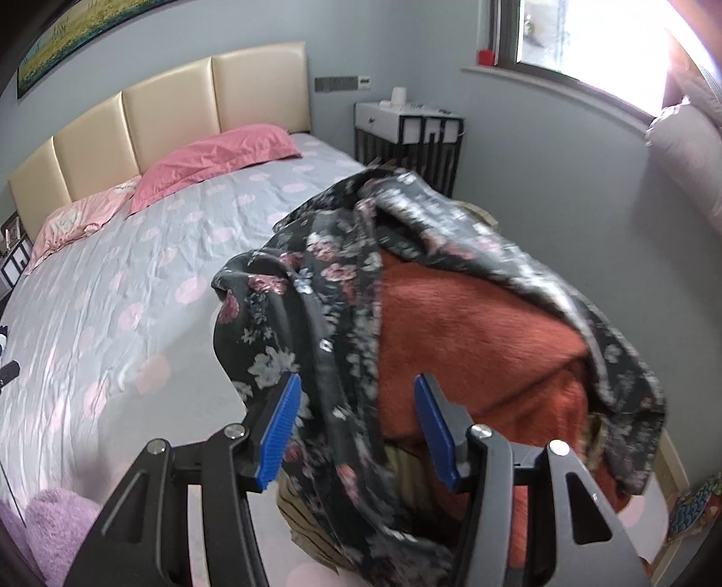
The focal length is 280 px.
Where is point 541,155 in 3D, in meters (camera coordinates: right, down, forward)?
(0.759, -0.620, 0.836)

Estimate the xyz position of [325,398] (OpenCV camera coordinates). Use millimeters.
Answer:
(-17, 49, 143)

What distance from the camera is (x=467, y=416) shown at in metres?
0.081

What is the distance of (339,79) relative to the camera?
113.6cm

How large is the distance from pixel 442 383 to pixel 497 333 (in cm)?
4.0

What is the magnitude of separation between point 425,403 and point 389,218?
14.5 centimetres

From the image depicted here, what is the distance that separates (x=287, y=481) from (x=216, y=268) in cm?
42.5

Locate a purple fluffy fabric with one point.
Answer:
(50,519)

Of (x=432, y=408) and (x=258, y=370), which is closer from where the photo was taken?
(x=432, y=408)

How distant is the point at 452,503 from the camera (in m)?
0.116

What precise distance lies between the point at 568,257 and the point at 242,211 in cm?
122.0

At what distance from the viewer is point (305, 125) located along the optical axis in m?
1.217

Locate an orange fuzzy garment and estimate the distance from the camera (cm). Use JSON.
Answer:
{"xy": [474, 325], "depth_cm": 14.1}

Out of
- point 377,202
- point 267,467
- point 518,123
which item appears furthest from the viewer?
point 518,123

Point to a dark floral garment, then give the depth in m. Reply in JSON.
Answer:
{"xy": [316, 280], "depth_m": 0.175}

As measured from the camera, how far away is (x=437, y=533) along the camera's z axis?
0.399 ft

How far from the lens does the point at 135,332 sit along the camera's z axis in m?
0.382

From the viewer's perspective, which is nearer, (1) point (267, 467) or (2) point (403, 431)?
(1) point (267, 467)

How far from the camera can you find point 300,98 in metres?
1.086

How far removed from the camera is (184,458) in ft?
0.204
